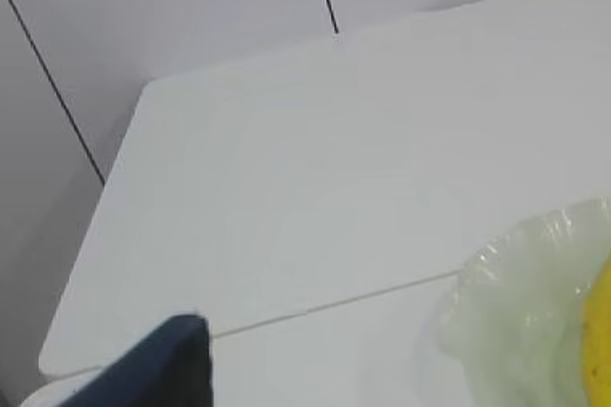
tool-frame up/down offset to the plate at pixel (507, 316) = Down: 0.216m.
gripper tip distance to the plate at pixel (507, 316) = 0.422m.
